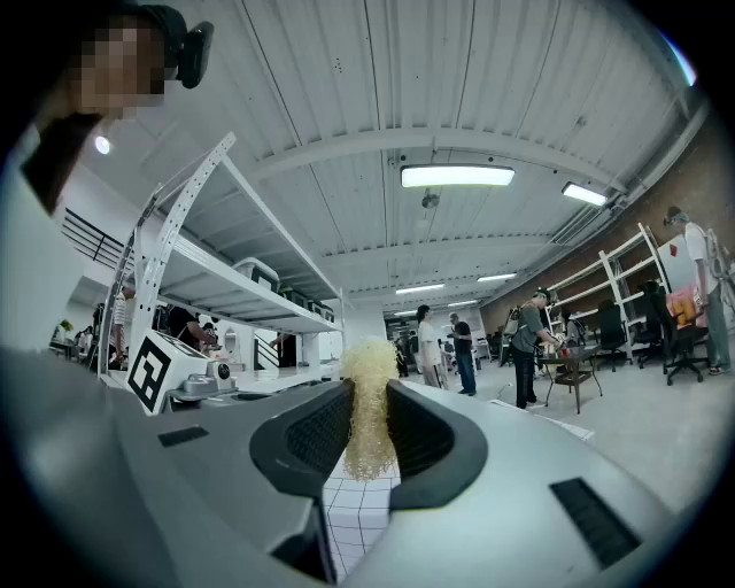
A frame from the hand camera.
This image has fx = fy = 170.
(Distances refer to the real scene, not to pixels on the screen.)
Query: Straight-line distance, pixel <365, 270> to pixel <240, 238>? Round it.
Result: About 3.0 m, straight-line.
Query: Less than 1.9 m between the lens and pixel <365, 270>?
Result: No
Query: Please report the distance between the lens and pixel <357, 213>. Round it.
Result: Roughly 2.2 m from the viewpoint.
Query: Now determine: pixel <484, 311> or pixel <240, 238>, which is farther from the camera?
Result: Pixel <484, 311>, I'd say.
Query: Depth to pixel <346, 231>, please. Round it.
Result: Pixel <346, 231> sits about 2.6 m away.
